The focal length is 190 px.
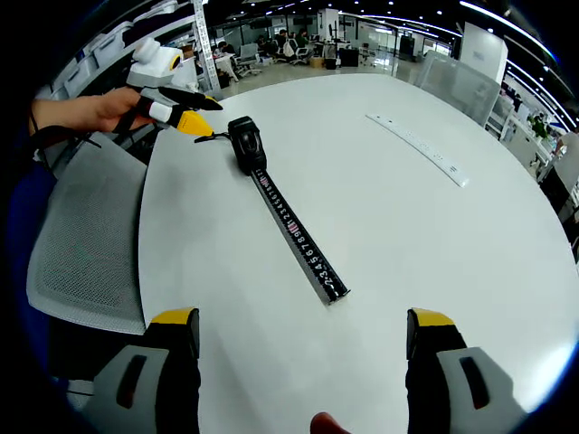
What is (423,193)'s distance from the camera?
0.881 ft

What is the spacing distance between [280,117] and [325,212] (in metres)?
0.317

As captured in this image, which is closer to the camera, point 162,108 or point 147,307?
point 162,108

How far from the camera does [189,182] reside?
0.323 metres

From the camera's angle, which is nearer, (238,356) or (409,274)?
(238,356)

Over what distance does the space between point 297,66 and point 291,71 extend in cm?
70.8

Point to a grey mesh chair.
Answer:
(82, 235)

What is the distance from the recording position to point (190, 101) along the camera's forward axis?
247 mm

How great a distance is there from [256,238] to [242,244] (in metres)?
0.020

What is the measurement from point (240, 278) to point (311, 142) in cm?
28.0

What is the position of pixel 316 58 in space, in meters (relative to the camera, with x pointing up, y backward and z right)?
(4.033, -3.474, 0.475)

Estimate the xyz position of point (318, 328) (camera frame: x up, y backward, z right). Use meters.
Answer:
(-0.113, -0.179, 0.023)

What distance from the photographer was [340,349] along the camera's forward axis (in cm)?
16.4

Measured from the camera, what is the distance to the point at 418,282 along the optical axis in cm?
19.3

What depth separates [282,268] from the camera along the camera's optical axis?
0.220 metres

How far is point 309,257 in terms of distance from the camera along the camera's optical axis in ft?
0.692

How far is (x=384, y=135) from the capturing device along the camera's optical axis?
36.5 centimetres

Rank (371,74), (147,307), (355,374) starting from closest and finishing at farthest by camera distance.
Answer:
(355,374), (147,307), (371,74)
